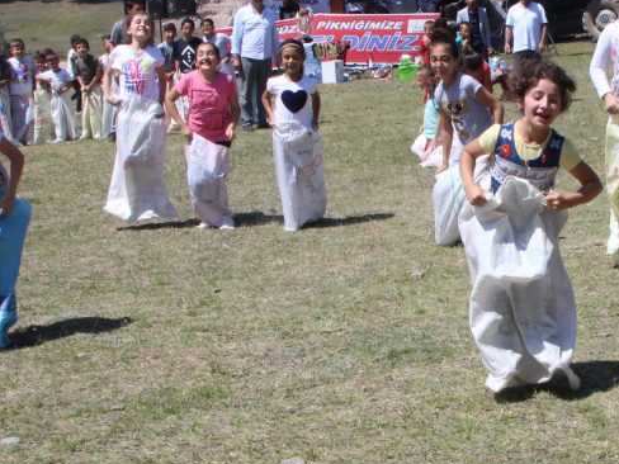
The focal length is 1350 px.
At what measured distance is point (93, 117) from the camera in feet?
68.3

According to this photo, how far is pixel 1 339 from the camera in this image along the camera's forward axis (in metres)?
8.15

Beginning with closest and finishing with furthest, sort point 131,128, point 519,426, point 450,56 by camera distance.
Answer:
point 519,426 → point 450,56 → point 131,128

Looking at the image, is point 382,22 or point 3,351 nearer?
point 3,351

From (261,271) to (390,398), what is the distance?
11.9 ft

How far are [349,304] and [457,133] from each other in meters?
1.85

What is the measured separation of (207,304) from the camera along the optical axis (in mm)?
9081

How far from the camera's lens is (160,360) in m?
7.70

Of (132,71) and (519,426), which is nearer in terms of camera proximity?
(519,426)

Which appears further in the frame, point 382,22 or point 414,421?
point 382,22

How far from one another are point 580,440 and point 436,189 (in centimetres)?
460

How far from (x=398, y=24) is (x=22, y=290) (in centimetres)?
1830

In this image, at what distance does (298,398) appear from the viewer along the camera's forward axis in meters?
6.73

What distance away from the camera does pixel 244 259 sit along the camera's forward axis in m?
10.6

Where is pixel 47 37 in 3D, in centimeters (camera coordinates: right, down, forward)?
(-1162, -867, 6068)

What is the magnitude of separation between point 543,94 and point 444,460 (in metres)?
1.75

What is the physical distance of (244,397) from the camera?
683 cm

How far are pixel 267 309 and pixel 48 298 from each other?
1853 millimetres

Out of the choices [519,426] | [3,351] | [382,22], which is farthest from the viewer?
[382,22]

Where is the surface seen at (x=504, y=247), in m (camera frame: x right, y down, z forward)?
(0.89, 0.07, 6.13)

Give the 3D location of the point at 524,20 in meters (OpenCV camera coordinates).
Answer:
(3.21, -3.16, 19.93)

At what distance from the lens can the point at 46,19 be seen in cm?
7097

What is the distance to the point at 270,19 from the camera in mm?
19959
